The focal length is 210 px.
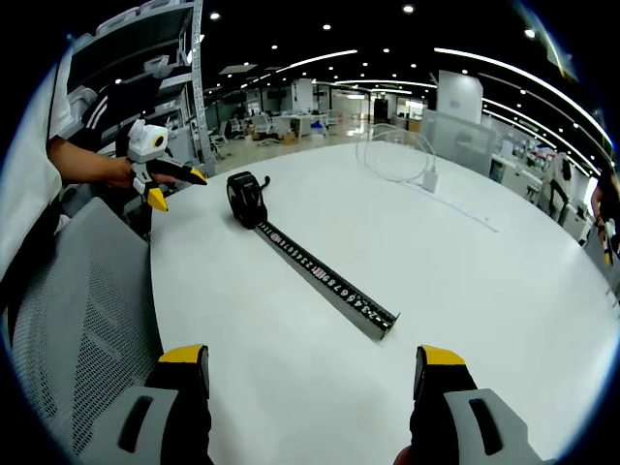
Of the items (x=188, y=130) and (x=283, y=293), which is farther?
(x=188, y=130)

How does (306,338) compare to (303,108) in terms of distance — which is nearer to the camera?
(306,338)

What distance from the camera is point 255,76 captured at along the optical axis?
4.012 meters

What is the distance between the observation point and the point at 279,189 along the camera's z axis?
0.441 metres

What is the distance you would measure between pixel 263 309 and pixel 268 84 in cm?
624.5

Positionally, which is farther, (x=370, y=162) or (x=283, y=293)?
(x=370, y=162)

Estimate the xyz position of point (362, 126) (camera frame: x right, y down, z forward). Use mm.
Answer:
(1302, -3127, 4567)

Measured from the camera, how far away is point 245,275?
246 millimetres

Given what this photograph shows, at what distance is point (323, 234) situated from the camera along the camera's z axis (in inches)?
12.01

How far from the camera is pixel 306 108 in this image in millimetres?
4703

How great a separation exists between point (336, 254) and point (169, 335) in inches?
9.19

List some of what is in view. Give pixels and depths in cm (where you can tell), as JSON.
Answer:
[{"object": "grey mesh chair", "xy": [88, 321]}, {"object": "blade", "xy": [322, 279], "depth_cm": 22.8}, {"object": "case", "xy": [247, 199], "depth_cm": 30.3}]

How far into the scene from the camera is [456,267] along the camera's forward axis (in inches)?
9.45

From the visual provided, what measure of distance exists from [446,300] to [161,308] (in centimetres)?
35.0

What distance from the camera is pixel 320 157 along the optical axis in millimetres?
639

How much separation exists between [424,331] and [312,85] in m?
6.208

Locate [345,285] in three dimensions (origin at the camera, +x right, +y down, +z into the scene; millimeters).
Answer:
(35, 41, 215)

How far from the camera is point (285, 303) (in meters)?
0.213
